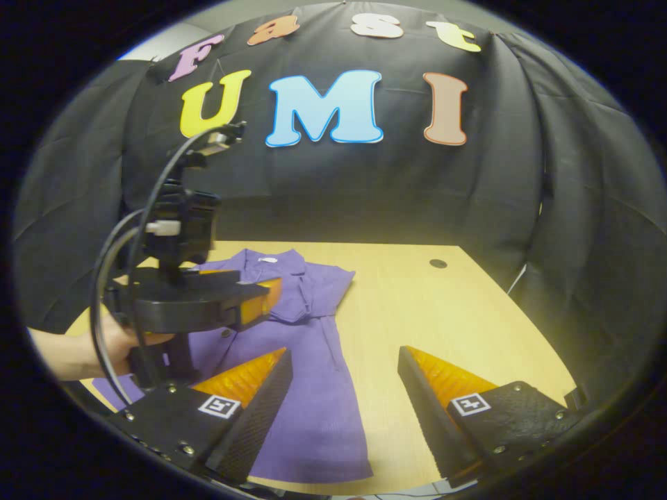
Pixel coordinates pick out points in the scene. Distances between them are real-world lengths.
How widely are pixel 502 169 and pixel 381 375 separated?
733 millimetres

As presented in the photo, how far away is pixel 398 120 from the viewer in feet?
1.709

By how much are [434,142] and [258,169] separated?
21.55 inches

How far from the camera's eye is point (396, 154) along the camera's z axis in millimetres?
577

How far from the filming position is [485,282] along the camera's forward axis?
463 mm

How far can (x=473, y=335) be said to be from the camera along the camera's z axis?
309 mm

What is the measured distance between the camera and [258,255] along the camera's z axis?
618 mm

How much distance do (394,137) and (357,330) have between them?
0.574 meters

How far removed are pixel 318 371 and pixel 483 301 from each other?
14.83 inches

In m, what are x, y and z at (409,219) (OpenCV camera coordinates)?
(0.242, -0.113, 0.677)

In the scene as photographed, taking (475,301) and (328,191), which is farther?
(328,191)

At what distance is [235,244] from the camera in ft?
2.382

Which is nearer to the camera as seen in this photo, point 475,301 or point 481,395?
point 481,395

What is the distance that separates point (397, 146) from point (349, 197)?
228 mm

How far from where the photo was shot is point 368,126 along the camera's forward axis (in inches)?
21.06

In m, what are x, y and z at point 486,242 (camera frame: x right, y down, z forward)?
(0.521, -0.032, 0.633)

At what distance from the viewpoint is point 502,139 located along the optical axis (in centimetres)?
47.6

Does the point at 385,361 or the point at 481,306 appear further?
the point at 481,306

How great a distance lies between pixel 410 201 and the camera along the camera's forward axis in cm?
64.8

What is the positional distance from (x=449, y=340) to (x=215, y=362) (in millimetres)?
375

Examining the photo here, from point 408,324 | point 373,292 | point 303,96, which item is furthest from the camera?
point 303,96

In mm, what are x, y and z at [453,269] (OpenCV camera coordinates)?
(320, 59, 535)

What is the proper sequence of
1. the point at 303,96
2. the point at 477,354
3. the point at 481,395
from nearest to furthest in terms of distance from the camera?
the point at 481,395
the point at 477,354
the point at 303,96
